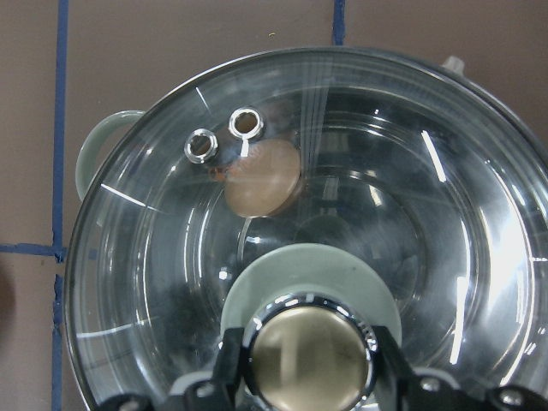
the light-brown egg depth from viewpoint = 0.254 metres
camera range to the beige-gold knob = 0.127 metres
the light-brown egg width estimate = 0.056 metres
